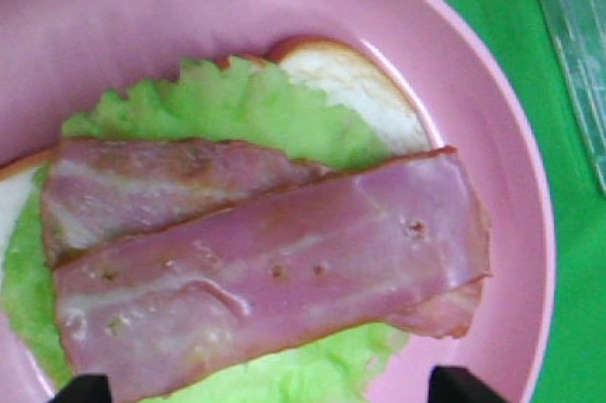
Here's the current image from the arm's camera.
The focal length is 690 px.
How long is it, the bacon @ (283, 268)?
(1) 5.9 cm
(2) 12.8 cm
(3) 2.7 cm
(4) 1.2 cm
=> 2
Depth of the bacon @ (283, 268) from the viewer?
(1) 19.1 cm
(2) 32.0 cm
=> 1
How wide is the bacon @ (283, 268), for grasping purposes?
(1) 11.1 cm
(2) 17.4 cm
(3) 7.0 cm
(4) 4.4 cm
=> 4
